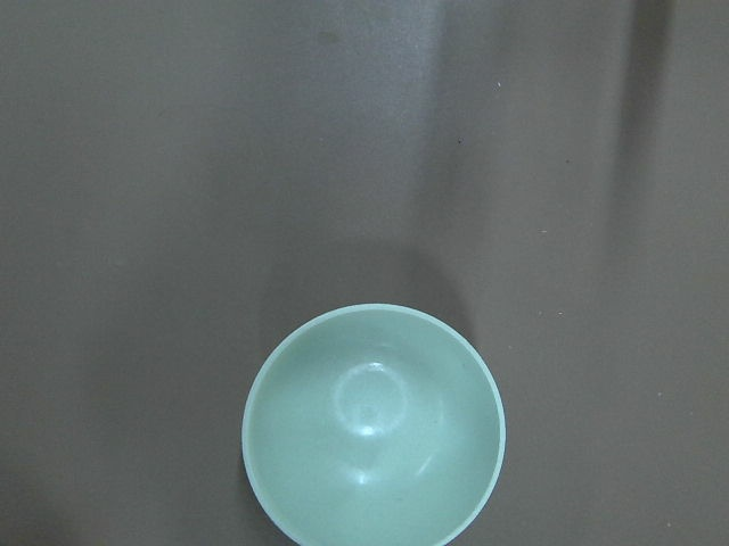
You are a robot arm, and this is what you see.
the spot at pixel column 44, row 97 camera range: 0.316 m
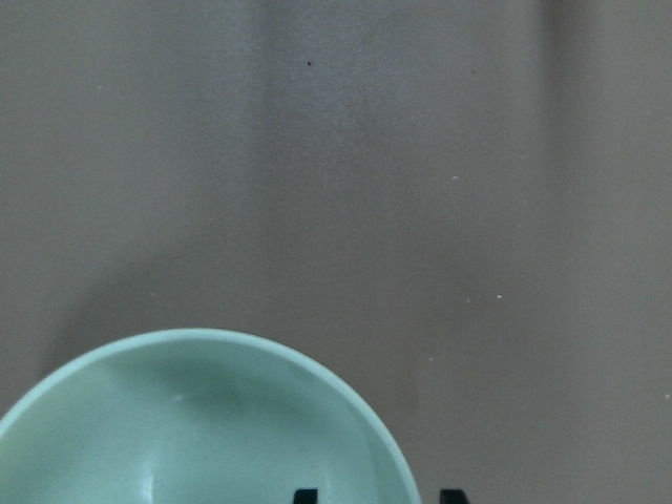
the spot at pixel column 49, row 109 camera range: 0.196 m
